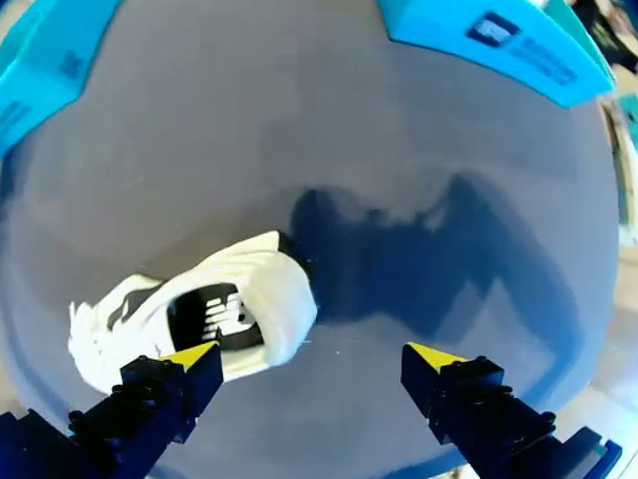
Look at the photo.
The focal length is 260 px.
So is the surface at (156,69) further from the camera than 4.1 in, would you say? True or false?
True

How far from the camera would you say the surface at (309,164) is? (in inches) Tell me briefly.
The estimated depth of the surface at (309,164) from the camera is 8.6 in.

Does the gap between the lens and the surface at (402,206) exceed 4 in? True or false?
True

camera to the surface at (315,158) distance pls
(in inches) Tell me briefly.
Seen from the camera, the surface at (315,158) lies at a depth of 8.6 in.

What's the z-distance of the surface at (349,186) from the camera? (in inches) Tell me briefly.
From where the picture was taken, the surface at (349,186) is about 8.8 in away.

